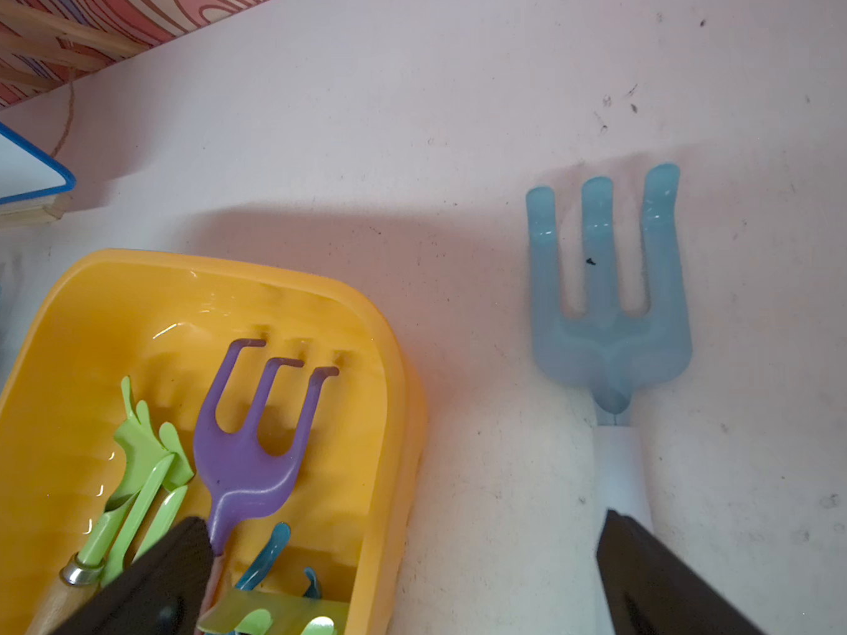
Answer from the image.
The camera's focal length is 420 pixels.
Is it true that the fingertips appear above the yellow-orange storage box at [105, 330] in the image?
No.

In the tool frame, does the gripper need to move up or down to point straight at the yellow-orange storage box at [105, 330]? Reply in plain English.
In the gripper frame, the vertical direction toward the yellow-orange storage box at [105, 330] is down.

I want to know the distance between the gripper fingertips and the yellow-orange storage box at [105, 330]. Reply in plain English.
The gap from the gripper tips to the yellow-orange storage box at [105, 330] is around 274 millimetres.

